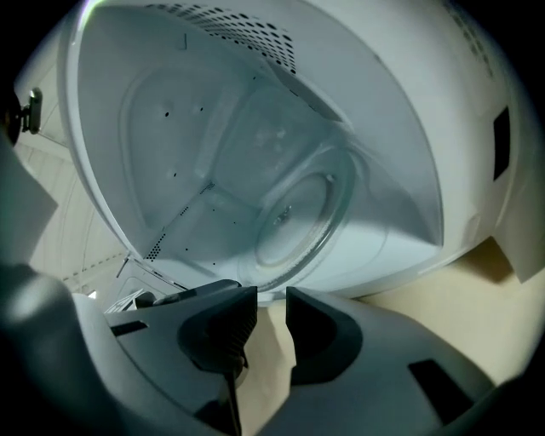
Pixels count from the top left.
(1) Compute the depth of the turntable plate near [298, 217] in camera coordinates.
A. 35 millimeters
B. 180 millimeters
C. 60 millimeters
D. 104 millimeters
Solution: B
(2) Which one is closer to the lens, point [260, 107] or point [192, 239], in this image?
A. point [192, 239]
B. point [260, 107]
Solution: B
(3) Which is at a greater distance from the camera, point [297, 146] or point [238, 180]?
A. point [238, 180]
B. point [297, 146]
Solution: A
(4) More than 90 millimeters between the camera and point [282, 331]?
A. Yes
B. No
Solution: A
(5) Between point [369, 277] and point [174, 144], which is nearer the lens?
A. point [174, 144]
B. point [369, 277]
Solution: B
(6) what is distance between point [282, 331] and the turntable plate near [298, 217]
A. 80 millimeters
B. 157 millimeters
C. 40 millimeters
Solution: B
